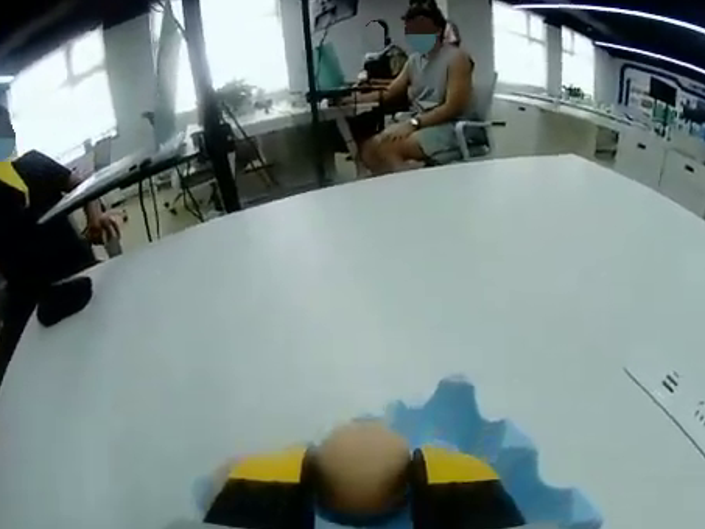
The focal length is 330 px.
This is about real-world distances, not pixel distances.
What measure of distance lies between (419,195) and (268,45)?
420.5 centimetres

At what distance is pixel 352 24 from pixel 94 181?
4.613m

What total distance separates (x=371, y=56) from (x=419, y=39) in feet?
2.849

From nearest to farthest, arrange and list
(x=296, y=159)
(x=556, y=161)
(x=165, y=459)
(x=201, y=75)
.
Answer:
(x=165, y=459)
(x=201, y=75)
(x=556, y=161)
(x=296, y=159)

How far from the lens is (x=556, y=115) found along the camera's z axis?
7.519 ft

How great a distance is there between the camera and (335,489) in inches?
3.70

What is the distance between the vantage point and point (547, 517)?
0.088m

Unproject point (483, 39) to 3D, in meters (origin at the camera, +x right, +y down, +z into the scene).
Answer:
(1.624, -2.962, 3.245)

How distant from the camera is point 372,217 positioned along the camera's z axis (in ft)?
1.319

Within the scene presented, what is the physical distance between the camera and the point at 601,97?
4.735 meters

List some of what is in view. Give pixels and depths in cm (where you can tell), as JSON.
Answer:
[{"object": "tan egg", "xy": [360, 465], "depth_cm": 10.1}, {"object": "blue egg tray", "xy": [487, 453]}]

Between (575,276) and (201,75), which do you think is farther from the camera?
(201,75)

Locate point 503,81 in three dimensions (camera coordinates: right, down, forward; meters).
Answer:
(2.421, -3.088, 4.373)

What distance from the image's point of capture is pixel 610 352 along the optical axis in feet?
0.605

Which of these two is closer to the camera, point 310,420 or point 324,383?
point 310,420

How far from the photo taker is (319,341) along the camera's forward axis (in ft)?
0.756

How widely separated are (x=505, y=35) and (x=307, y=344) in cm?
601.1

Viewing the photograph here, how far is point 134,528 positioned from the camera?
10.7 cm
